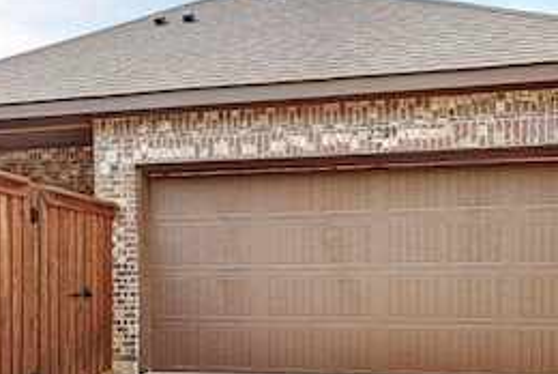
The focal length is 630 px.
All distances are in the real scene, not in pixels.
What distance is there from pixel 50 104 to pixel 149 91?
1.18m

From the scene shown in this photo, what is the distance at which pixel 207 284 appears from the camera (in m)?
7.13

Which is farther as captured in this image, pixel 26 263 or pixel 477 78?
pixel 477 78

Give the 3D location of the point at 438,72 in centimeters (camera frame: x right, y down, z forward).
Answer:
(152, -108, 652)

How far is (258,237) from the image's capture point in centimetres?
712

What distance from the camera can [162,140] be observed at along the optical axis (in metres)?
7.09

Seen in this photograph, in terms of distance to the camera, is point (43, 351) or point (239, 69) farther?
point (239, 69)

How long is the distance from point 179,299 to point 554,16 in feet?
17.7

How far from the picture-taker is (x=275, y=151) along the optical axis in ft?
22.7

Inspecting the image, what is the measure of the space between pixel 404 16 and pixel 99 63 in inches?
155

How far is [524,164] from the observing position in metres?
6.88

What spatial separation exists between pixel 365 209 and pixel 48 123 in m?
3.82

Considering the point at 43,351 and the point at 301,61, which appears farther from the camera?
the point at 301,61

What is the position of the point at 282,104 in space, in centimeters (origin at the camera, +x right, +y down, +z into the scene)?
(0, -84, 683)

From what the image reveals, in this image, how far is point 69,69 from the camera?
26.7ft

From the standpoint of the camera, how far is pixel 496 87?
6.58 m

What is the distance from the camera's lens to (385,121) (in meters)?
6.81

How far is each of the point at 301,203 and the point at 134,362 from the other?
2637 mm

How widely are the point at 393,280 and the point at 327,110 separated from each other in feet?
6.43

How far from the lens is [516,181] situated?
22.6 feet

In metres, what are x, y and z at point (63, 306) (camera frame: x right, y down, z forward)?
(-2.07, 1.13, 5.70)
